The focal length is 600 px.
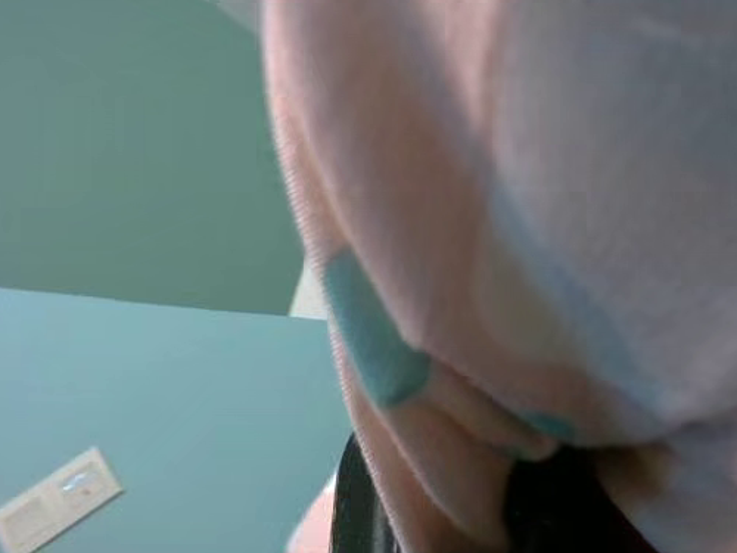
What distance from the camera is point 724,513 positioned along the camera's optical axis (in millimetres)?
62

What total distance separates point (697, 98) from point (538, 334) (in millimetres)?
27

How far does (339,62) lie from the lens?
0.202ft

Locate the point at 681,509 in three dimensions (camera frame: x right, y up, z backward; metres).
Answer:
(0.034, -0.025, -0.064)

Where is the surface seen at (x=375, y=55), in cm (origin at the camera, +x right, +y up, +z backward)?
(0.1, 2.3, -6.1)

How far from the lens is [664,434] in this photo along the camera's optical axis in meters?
0.062

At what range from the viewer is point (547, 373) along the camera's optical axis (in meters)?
0.061

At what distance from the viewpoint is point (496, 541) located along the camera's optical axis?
0.220 ft

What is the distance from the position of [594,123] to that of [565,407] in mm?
29

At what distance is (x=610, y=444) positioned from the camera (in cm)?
6.5

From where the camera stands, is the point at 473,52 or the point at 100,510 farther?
the point at 100,510

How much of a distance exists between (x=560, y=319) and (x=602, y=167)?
16mm

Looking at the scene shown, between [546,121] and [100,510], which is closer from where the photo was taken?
[546,121]

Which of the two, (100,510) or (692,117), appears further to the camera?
(100,510)

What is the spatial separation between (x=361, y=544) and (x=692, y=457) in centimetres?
3.7

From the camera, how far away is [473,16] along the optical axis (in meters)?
0.058

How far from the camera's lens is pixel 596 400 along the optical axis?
0.062 meters

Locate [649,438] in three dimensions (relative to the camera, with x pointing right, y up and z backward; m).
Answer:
(0.030, -0.017, -0.063)

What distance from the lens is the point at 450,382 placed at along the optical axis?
0.061 meters
